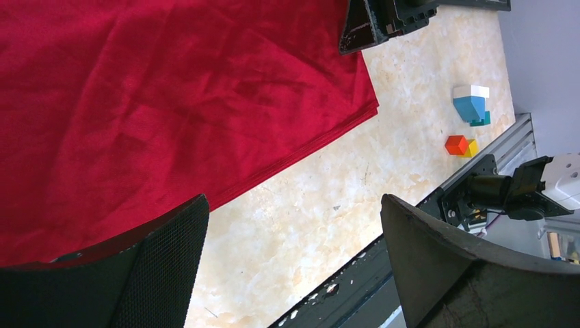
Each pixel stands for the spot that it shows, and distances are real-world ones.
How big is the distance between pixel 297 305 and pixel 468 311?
1.052 feet

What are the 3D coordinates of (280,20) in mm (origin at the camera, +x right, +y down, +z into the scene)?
(-17, -165, 338)

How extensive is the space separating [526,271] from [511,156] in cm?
74.9

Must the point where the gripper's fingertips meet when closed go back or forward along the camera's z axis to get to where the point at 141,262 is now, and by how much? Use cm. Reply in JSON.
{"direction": "back", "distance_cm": 6.6}

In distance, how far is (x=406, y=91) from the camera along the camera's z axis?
46.2cm

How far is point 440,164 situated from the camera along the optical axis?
1.694 feet

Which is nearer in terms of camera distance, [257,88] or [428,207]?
[257,88]

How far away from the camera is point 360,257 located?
41.6 centimetres

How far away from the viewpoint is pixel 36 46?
0.738 ft

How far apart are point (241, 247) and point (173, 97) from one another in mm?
169

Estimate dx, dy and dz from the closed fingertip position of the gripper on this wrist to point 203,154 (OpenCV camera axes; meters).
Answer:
(-0.091, -0.029, 0.146)

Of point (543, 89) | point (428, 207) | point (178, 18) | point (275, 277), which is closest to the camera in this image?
point (178, 18)

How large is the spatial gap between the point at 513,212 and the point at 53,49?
609 mm

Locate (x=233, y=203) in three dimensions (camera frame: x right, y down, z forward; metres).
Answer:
(-0.065, 0.042, 0.315)

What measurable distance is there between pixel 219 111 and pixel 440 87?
397mm

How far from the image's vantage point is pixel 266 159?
33.3cm

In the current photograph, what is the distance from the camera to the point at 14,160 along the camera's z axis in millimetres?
220

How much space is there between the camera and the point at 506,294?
0.199 feet

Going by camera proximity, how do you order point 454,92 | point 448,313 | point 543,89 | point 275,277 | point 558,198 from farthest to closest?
point 543,89 > point 454,92 > point 558,198 > point 275,277 > point 448,313

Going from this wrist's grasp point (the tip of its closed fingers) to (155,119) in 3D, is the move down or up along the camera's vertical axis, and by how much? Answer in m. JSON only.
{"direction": "up", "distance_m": 0.060}

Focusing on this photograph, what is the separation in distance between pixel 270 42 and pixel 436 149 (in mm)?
342

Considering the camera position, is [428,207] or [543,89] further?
[543,89]

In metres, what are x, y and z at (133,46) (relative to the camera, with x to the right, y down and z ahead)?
(-0.144, -0.104, 0.260)

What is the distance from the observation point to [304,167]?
14.24 inches

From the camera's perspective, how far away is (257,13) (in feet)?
1.06

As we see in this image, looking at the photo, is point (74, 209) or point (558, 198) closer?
point (74, 209)

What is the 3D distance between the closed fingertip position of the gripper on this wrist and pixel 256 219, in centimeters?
19.0
